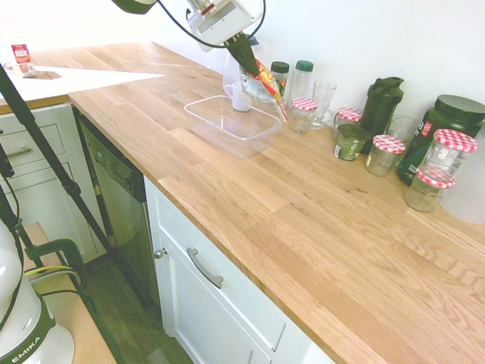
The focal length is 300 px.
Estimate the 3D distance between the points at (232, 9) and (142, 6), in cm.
16.3
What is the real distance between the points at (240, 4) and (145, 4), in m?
0.168
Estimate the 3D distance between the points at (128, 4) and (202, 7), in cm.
14.9
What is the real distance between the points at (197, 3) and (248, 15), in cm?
10.5
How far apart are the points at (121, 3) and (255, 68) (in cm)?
28.3
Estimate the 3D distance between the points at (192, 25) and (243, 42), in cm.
13.4
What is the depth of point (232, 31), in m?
0.602
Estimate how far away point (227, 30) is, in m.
0.608
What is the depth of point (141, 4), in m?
0.514
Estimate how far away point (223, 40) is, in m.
0.637
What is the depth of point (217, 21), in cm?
60.9
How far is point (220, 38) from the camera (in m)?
0.637
